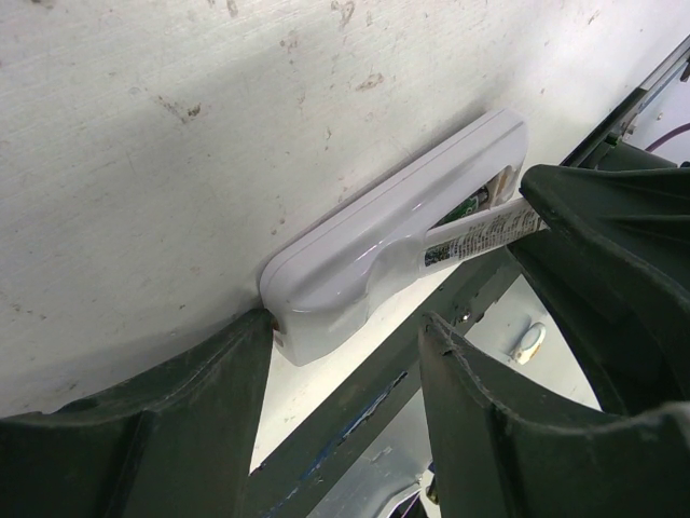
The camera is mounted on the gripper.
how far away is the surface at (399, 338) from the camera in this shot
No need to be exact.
27 centimetres
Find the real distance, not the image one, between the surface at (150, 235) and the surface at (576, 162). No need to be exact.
35 centimetres
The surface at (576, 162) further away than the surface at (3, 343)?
yes
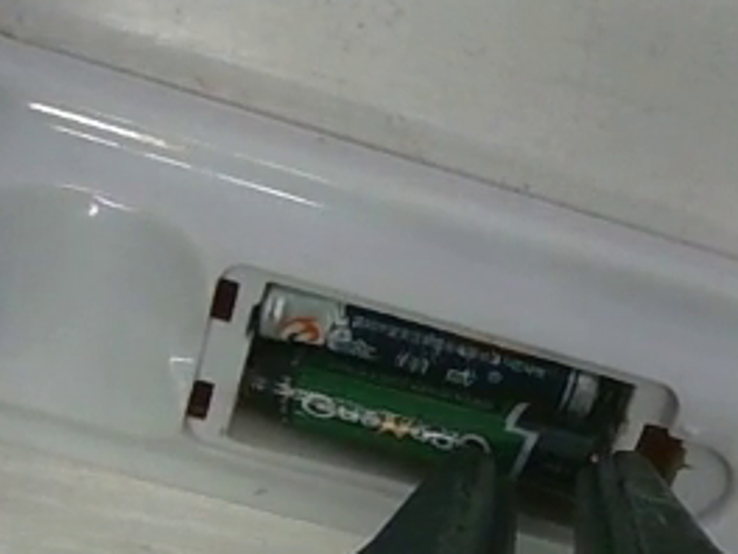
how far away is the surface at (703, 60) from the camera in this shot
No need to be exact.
15 centimetres
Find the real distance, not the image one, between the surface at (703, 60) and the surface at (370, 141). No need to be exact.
4 centimetres
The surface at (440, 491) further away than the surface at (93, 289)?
no
